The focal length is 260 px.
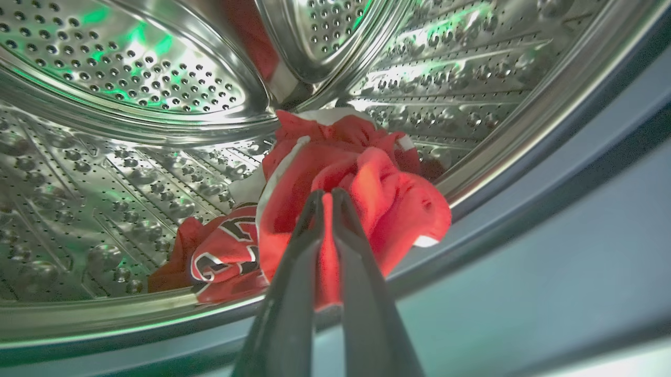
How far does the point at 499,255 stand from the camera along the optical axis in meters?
0.131

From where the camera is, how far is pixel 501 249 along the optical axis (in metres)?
0.131

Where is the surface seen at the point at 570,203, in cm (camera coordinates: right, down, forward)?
(11.0, 1.0, 11.6)

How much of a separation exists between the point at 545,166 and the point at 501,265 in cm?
5.5

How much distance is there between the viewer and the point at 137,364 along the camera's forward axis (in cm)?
12.7

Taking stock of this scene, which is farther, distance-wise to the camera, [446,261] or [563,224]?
[446,261]

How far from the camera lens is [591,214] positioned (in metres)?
0.109

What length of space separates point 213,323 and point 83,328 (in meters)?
0.063

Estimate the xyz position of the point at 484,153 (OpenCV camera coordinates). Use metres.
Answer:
(0.095, -0.018, 0.161)

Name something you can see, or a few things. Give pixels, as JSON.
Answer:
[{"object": "red clothes", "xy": [367, 178]}]

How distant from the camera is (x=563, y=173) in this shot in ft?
0.398

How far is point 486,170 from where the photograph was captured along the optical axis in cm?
15.4

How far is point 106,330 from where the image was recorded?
12.8 cm

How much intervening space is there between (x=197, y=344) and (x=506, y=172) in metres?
0.201

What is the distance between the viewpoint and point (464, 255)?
14.2 cm

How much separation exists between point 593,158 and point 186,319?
0.226 metres

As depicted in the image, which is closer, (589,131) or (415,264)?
(589,131)

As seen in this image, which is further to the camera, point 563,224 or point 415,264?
point 415,264
